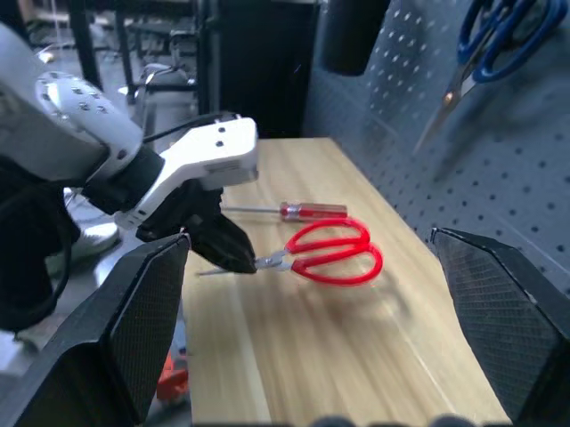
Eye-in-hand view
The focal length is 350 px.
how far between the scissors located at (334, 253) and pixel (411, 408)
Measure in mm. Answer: Best guess: 143 mm.
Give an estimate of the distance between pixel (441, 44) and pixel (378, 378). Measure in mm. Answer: Roughly 327 mm.
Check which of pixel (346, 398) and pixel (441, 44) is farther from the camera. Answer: That's pixel (441, 44).
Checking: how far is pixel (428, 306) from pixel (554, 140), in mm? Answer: I'd say 172 mm.
